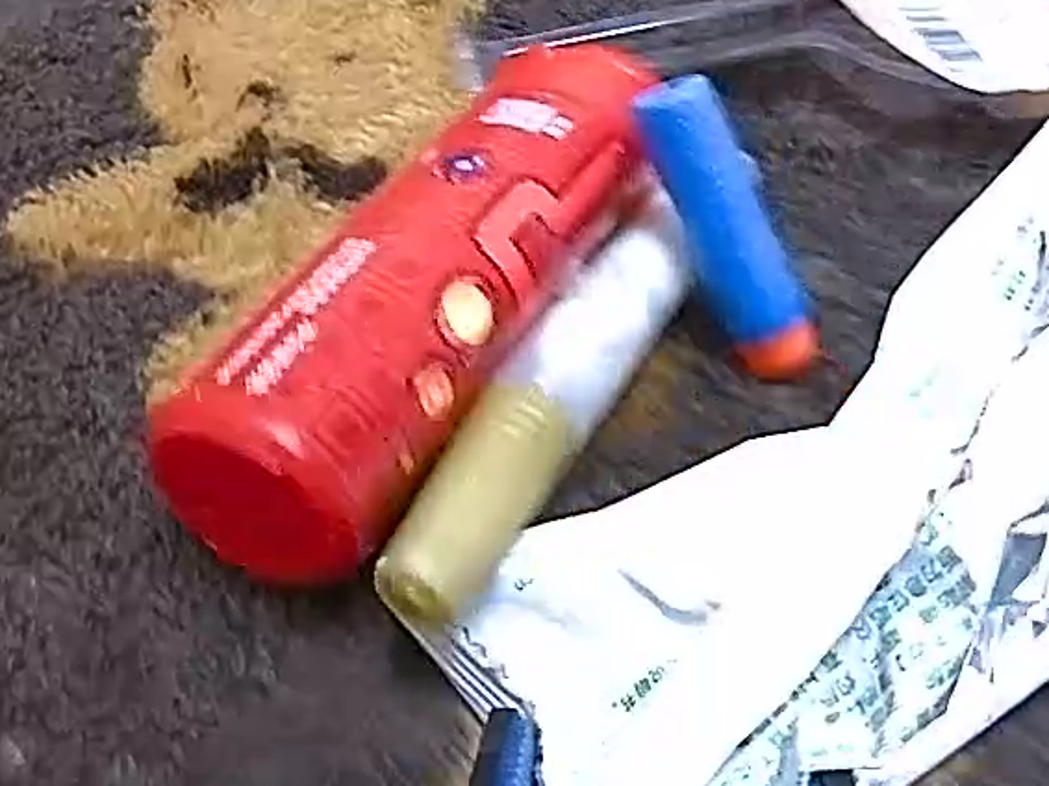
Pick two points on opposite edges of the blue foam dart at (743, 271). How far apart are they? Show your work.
True span ≈ 4.6 cm
Endpoints: (669, 82), (785, 377)
Span in pixels = sqrt((785 - 669)^2 + (377 - 82)^2) = 317 px
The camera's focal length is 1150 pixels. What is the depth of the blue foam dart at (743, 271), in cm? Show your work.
Distance from the camera = focal length * true span / span in pixels = 1150 * 4.6 / 317 = 16.7 cm
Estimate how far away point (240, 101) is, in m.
0.193
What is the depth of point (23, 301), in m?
0.160
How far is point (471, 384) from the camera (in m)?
0.137
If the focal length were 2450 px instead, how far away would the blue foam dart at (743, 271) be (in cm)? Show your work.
Distance from the camera = focal length * true span / span in pixels = 2450 * 4.6 / 317 = 35.6 cm
